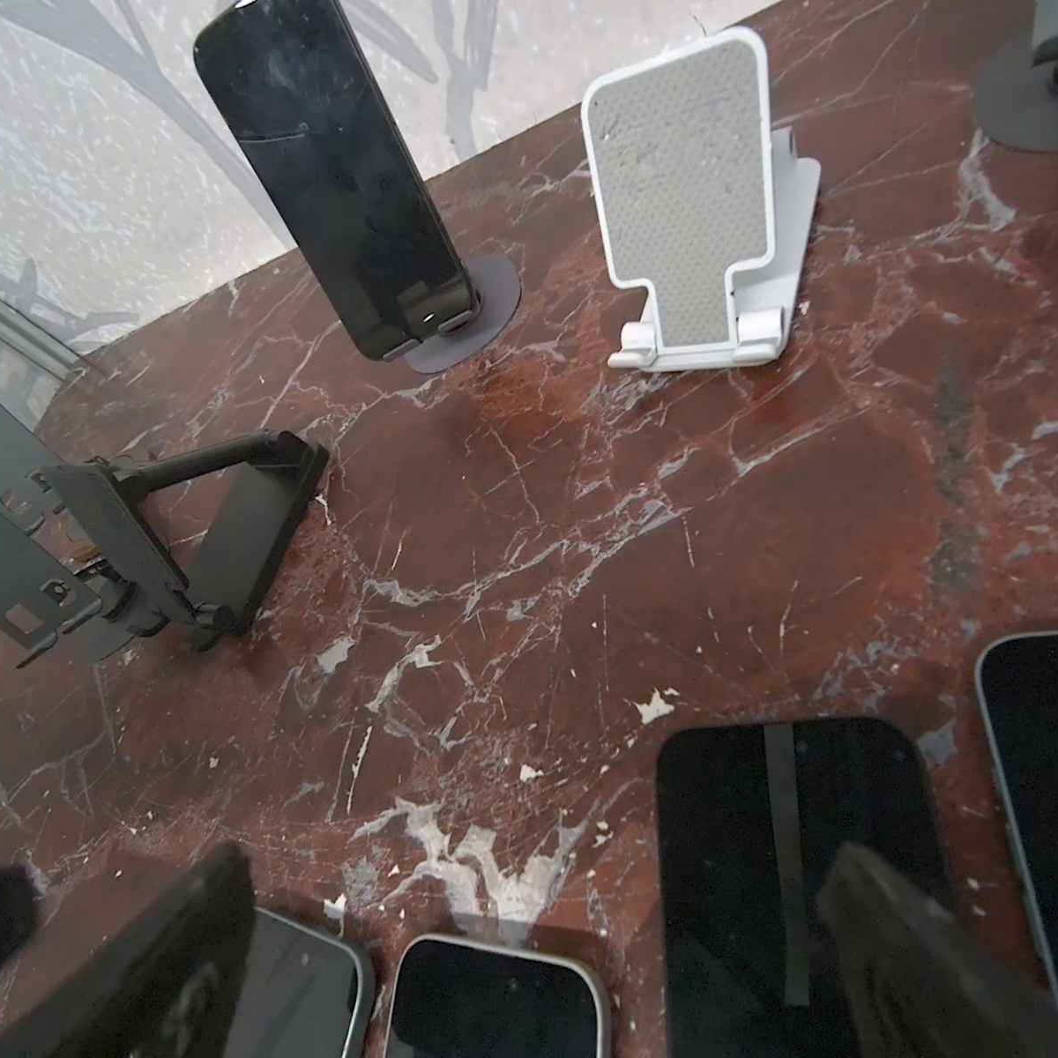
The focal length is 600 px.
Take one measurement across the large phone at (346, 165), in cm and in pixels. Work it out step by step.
Real span ~ 7.0 cm
Edges: (273, 202), (401, 138)
Span in the image = sqrt((401 - 273)**2 + (202 - 138)**2) = 143 px
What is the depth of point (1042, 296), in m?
0.203
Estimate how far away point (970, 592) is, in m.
0.173
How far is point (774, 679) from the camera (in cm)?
18.7
